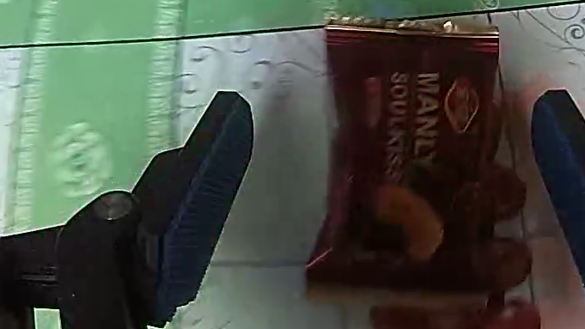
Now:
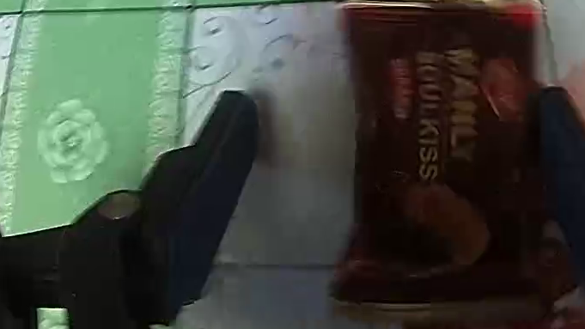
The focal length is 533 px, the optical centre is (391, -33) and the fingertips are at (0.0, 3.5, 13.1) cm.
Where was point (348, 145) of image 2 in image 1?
[322, 155]
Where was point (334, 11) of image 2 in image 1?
[307, 38]
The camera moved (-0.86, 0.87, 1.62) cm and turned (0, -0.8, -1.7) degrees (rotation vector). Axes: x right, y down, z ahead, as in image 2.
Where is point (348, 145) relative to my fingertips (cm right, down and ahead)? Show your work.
In image 1: (322, 155)
Lens distortion: too large to triangulate
Estimated depth ~ 11.8 cm
Right of the camera ~ -1.0 cm
Down from the camera ~ 4.1 cm
From the fingertips = (right, down, depth) - fingertips = (-1.0, 4.1, 11.8) - (0.0, 3.5, 13.1) = (-1.0, 0.6, -1.3) cm
Would the fingertips close on that exact spot? yes
